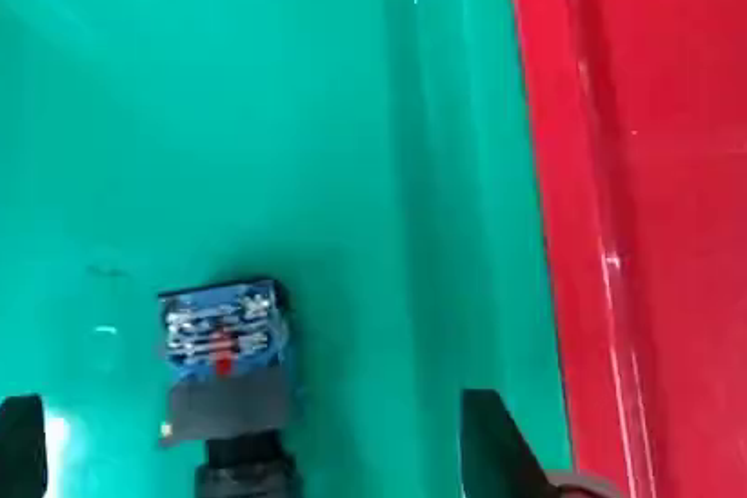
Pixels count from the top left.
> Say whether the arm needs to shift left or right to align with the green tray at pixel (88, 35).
left
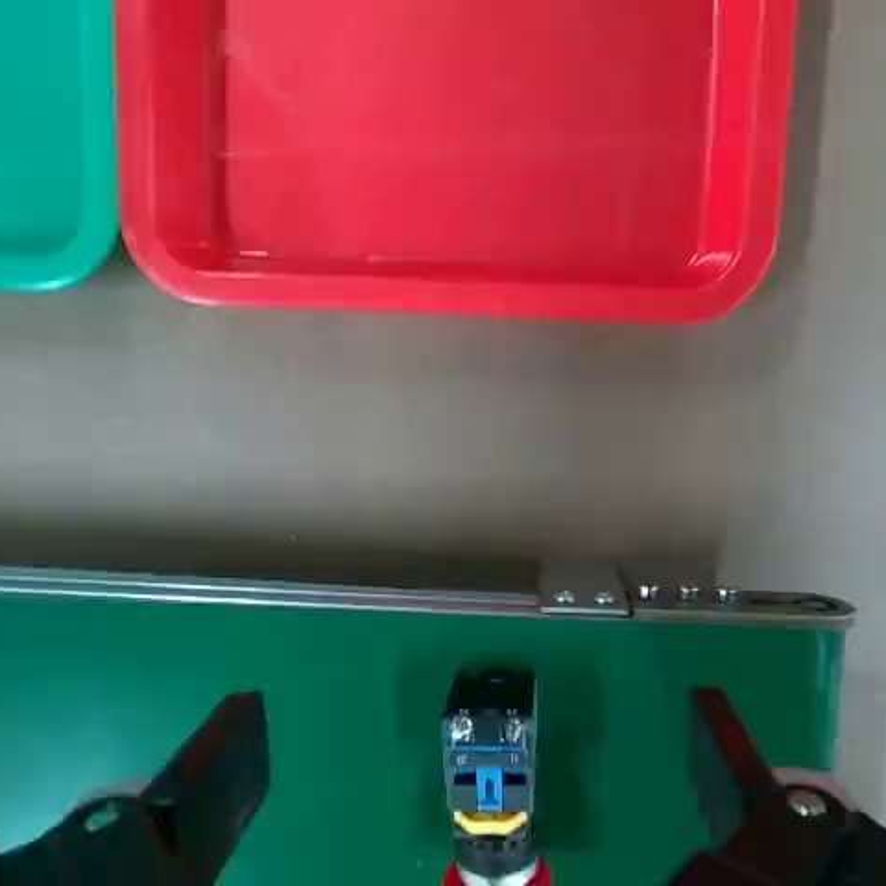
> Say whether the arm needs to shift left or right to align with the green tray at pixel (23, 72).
left
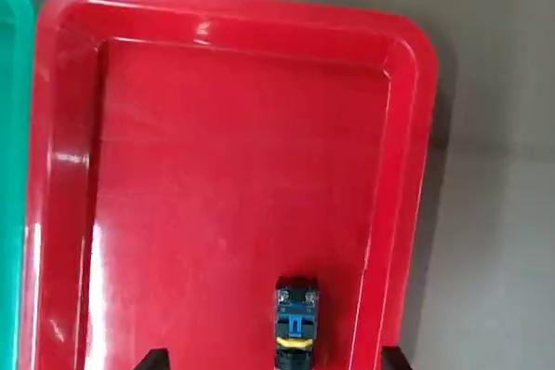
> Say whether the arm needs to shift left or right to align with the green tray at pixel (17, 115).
left
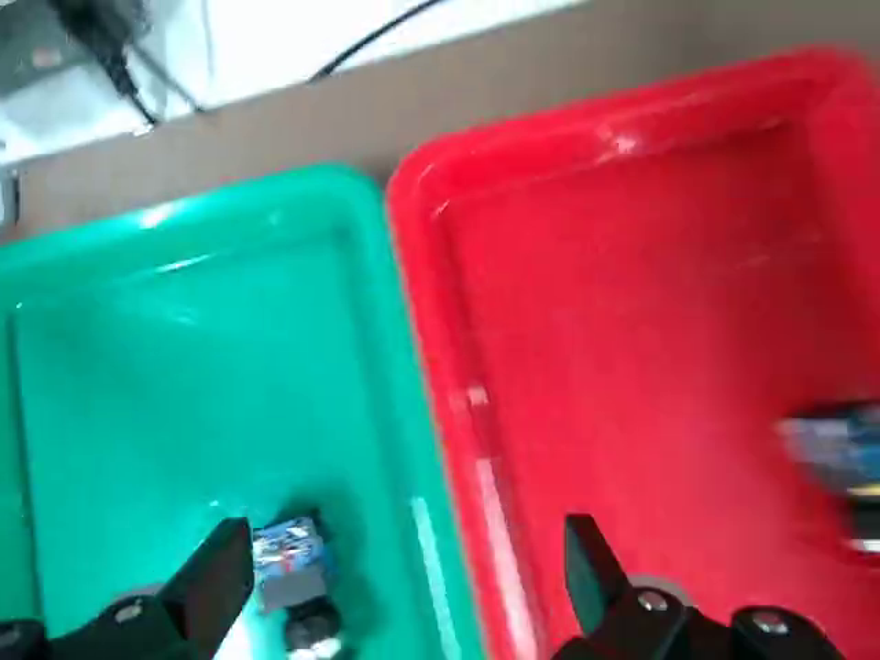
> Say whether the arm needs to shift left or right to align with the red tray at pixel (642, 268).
right
